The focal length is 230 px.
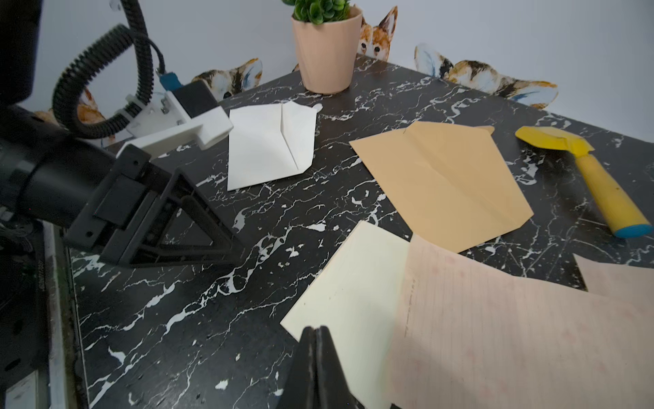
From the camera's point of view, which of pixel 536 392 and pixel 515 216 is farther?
pixel 515 216

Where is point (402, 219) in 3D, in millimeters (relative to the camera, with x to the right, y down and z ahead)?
(103, 14, 277)

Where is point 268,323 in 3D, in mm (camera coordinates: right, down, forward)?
(-45, 100, 211)

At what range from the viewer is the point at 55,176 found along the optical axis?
127 mm

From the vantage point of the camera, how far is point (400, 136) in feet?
1.252

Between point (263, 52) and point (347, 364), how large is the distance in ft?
2.148

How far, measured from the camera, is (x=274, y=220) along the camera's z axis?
0.287 m

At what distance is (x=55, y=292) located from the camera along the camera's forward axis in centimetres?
23.8

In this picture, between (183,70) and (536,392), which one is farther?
(183,70)

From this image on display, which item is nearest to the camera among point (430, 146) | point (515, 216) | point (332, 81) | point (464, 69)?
point (515, 216)

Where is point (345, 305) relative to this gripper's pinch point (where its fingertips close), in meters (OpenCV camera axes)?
(0.027, 0.036, 0.123)

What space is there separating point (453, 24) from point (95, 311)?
72.1cm

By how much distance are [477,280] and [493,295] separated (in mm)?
16

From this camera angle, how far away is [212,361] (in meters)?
0.194

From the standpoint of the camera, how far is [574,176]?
308 millimetres

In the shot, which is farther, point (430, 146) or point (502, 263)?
point (430, 146)

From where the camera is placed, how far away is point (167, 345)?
20.4 cm

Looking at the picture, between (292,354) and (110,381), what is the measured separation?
0.151 metres

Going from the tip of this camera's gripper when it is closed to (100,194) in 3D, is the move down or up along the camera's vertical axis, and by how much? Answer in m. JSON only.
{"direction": "up", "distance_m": 0.058}

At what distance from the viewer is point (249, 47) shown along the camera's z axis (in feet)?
1.845

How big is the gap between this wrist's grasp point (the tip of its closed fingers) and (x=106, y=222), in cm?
13.6

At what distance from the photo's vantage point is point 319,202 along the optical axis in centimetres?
30.2

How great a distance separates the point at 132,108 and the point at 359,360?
24.3 centimetres

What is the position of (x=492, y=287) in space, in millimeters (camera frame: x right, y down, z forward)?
(169, 72, 220)

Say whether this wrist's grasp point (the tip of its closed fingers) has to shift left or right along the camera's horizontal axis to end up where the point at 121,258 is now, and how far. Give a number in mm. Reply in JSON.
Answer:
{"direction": "left", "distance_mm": 115}

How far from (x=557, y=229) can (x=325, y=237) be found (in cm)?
26.3

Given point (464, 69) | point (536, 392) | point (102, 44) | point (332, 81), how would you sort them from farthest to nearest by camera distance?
1. point (464, 69)
2. point (332, 81)
3. point (536, 392)
4. point (102, 44)
